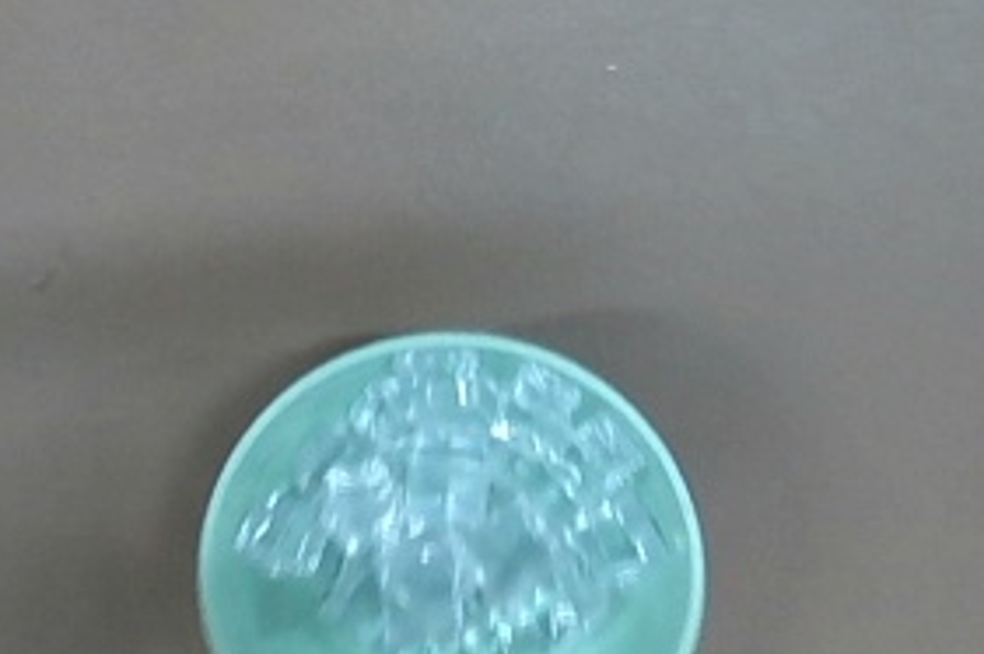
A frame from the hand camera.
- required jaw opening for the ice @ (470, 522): 94 mm
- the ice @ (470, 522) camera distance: 379 mm
